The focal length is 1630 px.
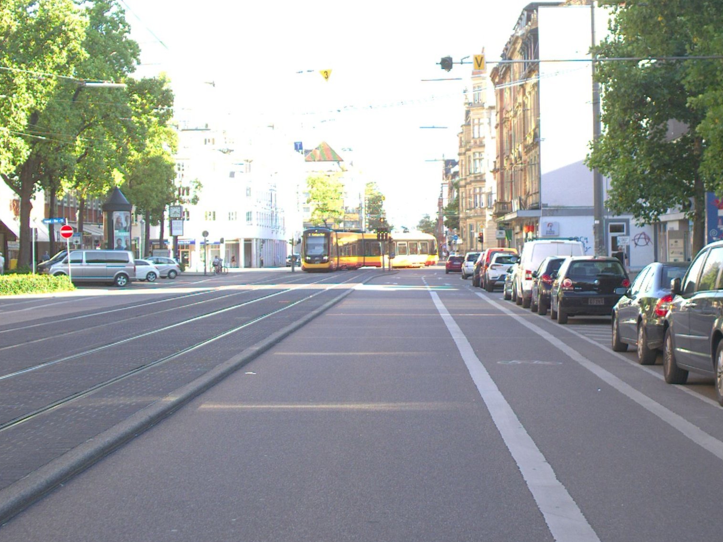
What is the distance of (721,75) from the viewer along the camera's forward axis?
40015 millimetres

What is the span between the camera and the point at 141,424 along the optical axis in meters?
13.8

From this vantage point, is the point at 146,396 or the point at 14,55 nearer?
the point at 146,396

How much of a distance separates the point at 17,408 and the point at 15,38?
6346cm

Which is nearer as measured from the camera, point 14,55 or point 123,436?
point 123,436

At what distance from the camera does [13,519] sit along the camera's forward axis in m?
9.04

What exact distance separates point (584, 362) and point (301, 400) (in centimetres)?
734

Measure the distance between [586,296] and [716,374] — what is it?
17337 millimetres

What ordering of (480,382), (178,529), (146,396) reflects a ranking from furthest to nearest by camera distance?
(480,382) → (146,396) → (178,529)

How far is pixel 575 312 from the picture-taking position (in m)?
35.2

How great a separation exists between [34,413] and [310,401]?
2963 mm

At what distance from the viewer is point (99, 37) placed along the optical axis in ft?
250

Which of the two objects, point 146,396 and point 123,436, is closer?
point 123,436

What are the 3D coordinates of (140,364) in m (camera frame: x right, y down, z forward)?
(-2.90, 1.23, 21.52)

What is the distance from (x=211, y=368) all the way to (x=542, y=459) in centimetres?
852

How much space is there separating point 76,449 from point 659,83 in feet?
130

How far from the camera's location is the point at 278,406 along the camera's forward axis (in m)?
16.2

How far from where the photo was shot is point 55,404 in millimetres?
15973

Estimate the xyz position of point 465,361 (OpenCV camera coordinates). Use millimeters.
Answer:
(1484, 1279, 23220)

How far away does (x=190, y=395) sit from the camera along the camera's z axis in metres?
16.4

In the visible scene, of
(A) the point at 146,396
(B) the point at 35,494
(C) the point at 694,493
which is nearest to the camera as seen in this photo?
(B) the point at 35,494

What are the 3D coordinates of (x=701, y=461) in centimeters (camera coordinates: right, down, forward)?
(257, 143, 1224)

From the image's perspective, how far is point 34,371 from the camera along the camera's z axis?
20.5m
